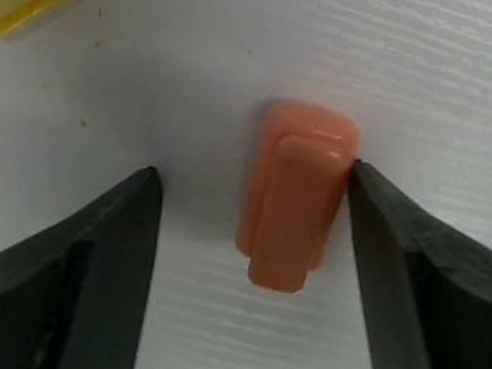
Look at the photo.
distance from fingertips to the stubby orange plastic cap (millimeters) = 14
